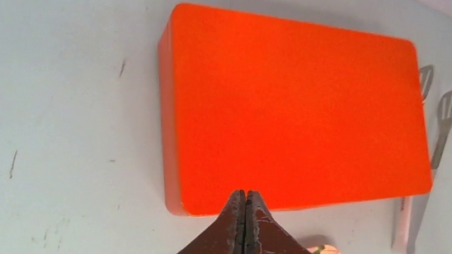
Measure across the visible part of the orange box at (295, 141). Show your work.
True span ≈ 20.1 cm
Edge pixels: (290, 20), (299, 208)
Apparent span = √((299 - 290)² + (208 - 20)²) = 188 px
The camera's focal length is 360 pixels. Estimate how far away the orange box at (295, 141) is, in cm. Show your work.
Depth = focal length × true span / apparent span = 360 × 20.1 / 188 = 38.5 cm
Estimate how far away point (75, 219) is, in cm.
32.8
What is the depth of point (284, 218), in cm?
41.8
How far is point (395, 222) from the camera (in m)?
0.488
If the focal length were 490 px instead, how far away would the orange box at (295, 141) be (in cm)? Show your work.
Depth = focal length × true span / apparent span = 490 × 20.1 / 188 = 52.4 cm
